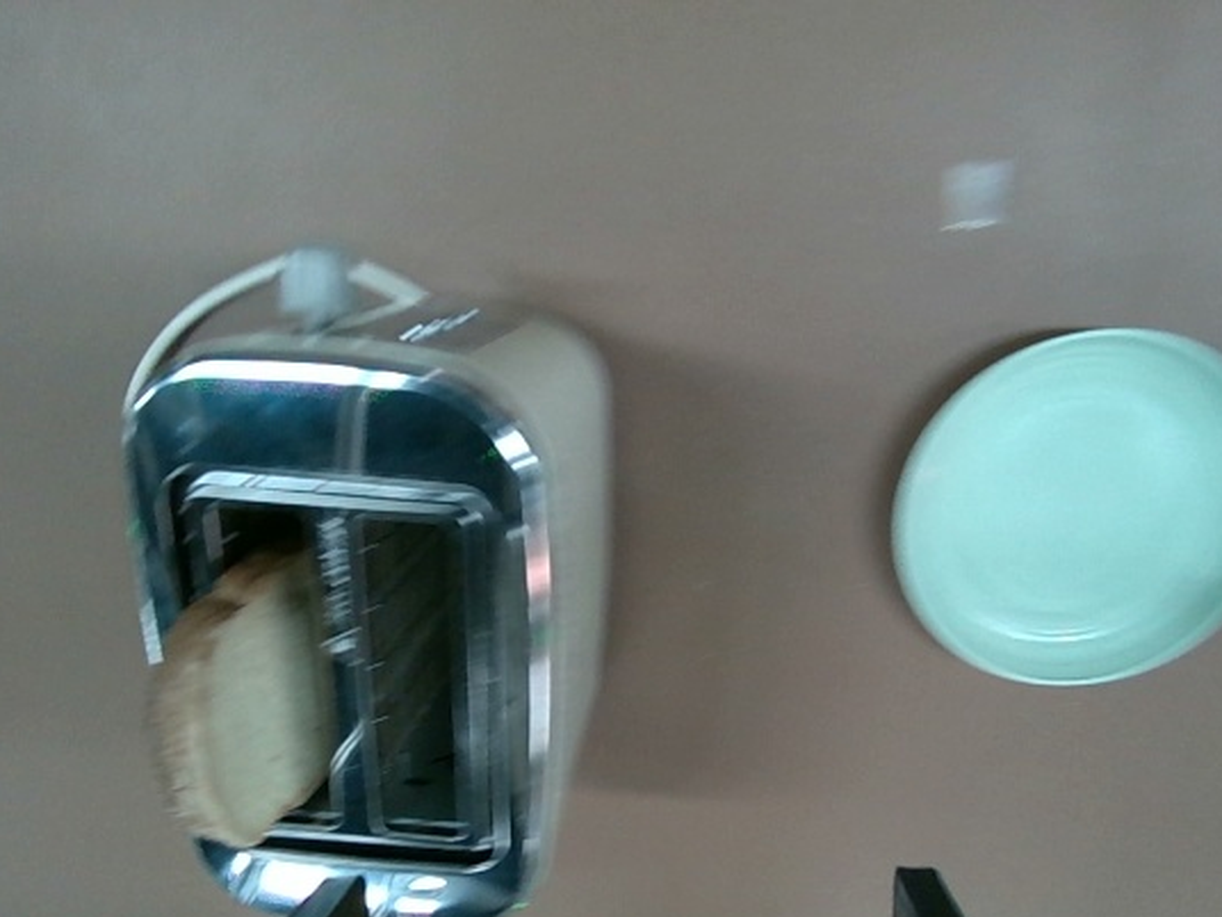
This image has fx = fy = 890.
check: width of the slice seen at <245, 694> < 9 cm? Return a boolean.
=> True
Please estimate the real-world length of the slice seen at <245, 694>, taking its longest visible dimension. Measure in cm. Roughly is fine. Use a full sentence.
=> The real-world length of the slice seen at <245, 694> comes to approximately 10 cm.
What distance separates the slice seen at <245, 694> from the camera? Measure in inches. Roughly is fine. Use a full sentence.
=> The slice seen at <245, 694> is at a depth of 12 in.
